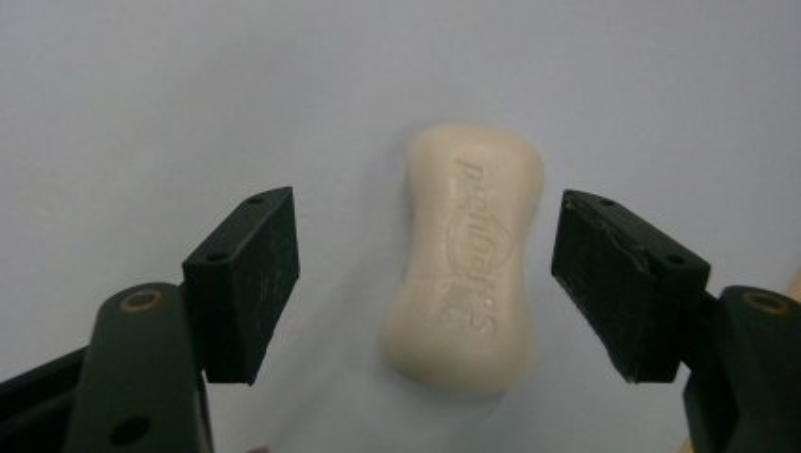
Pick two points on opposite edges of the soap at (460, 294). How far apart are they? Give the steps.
Physical span ≈ 8.9 cm
Endpoints: (454, 389), (471, 125)
Apparent span = √((471 - 454)² + (389 - 125)²) = 265 px
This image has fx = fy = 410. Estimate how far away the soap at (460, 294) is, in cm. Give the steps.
Distance from the camera = focal length × physical span / apparent span = 410 × 8.9 / 265 = 13.8 cm
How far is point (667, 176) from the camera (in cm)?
17.7
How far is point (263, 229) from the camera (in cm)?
8.6
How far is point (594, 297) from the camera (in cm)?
9.1
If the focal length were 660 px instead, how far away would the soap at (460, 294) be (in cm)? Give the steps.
Distance from the camera = focal length × physical span / apparent span = 660 × 8.9 / 265 = 22.2 cm
